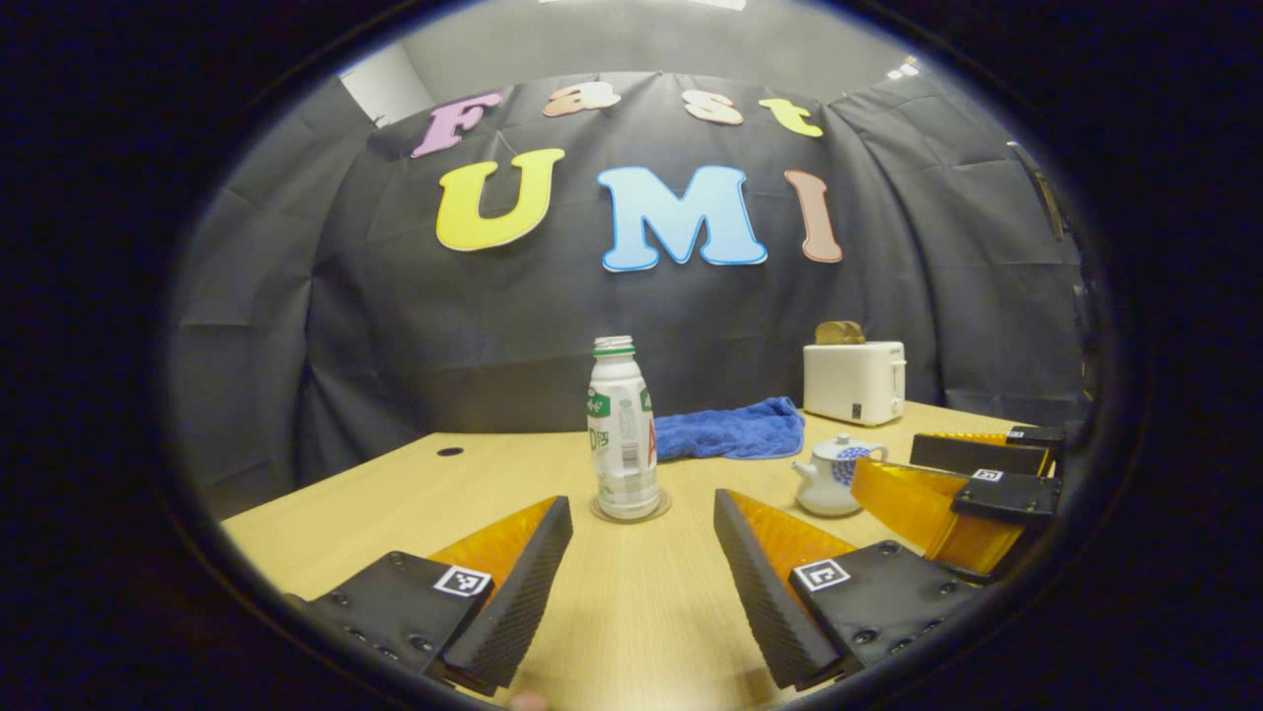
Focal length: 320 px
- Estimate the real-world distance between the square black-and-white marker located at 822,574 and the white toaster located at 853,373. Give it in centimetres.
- Approximately 56.2 cm.
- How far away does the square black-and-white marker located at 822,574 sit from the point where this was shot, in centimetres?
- Approximately 5.9 cm.
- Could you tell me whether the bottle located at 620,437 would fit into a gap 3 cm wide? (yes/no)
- No.
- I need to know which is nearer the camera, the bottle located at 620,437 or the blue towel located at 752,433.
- The bottle.
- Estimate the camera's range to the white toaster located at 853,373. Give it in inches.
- Approximately 19.6 in.
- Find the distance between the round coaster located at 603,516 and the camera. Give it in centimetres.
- Approximately 30.7 cm.
